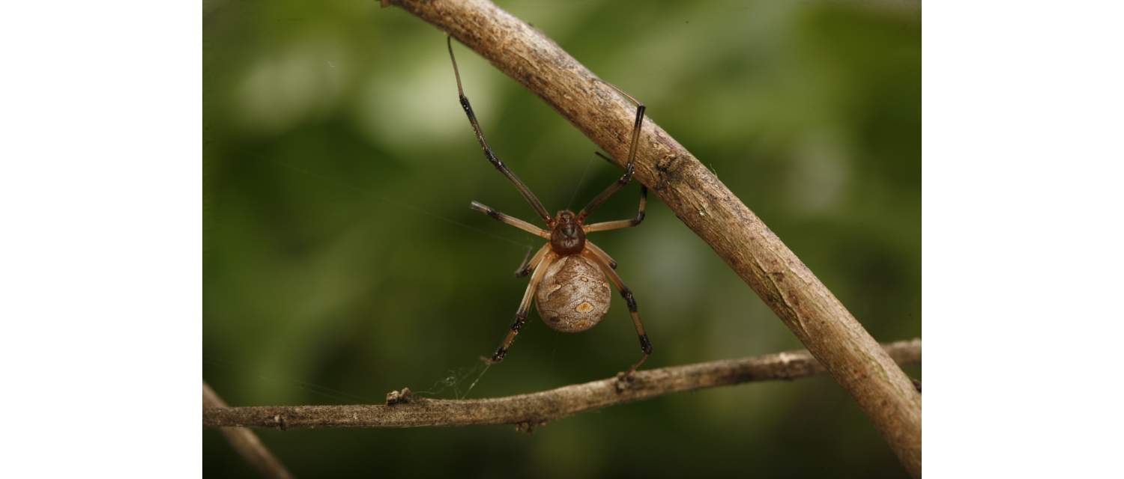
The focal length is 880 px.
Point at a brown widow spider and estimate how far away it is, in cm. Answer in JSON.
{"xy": [568, 249], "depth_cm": 9.5}
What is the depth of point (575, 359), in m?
0.10
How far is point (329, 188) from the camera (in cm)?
9.8
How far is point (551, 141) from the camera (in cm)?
10.5
